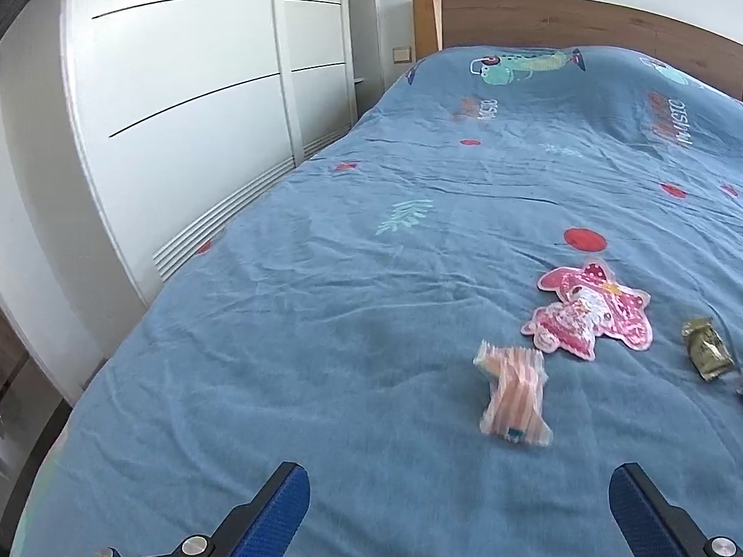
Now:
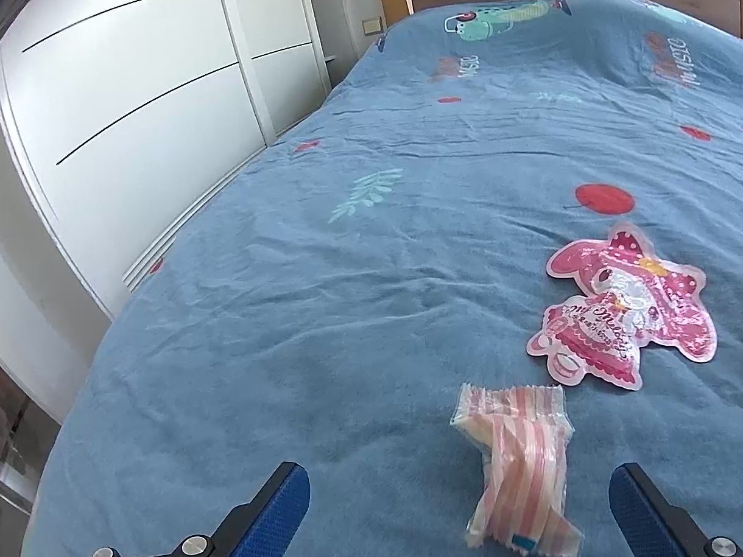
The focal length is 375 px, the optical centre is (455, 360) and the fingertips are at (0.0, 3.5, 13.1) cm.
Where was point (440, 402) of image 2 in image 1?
[464, 354]
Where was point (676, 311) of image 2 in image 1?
[624, 318]
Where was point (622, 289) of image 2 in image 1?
[587, 299]
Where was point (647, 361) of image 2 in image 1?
[599, 345]
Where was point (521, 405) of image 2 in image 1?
[516, 359]
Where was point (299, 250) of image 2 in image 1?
[354, 251]
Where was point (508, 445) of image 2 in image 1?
[509, 371]
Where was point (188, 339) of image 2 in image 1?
[256, 306]
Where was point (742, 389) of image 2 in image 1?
[667, 369]
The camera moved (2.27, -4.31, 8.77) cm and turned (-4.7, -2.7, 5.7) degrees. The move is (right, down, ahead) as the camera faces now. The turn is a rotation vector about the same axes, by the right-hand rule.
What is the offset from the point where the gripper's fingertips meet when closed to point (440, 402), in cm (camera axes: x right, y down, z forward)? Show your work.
In image 1: (464, 354)
Lens distortion: small
With the camera's turn undone = (464, 354) rotated by (4.7, 2.7, -5.7) degrees = (480, 321)
Parallax in y = 321 − 402 = -81 px
Pixels from centre = 321 − 360 = -39 px
Depth = (focal length × move down − pixels from centre × move ahead) / parallax = (375 × (-4.31) − (-39) × 8.77) / (-81) = (-1616.25 − (-342.03)) / (-81) = -1274.22 / (-81) = 15.7 cm
Right of the camera = (x − centre x) × depth / focal length = (440 − 455) × 15.7 / 375 = -0.6 cm
Down from the camera = (y − centre y) × depth / focal length = (402 − 360) × 15.7 / 375 = 1.8 cm
Offset = (right, down, depth) − fingertips = (-0.6, 1.8, 15.7) − (0.0, 3.5, 13.1) = (-0.6, -1.7, 2.6) cm
Between the fingers? no
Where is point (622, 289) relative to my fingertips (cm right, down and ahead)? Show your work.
In image 1: (587, 299)
Lens distortion: large, but it mostly cancels out here
With the camera's turn undone = (587, 299) rotated by (4.7, 2.7, -5.7) degrees = (601, 251)
Parallax in y = 251 − 289 = -38 px
Pixels from centre = 251 − 360 = -109 px
Depth = (focal length × move down − pixels from centre × move ahead) / parallax = (375 × (-4.31) − (-109) × 8.77) / (-38) = (-1616.25 − (-955.93)) / (-38) = -660.32 / (-38) = 17.4 cm
Right of the camera ≈ 8.5 cm
Down from the camera ≈ -3.6 cm
Offset = (right, down, depth) − fingertips = (8.5, -3.6, 17.4) − (0.0, 3.5, 13.1) = (8.5, -7.1, 4.3) cm
Between the fingers? no
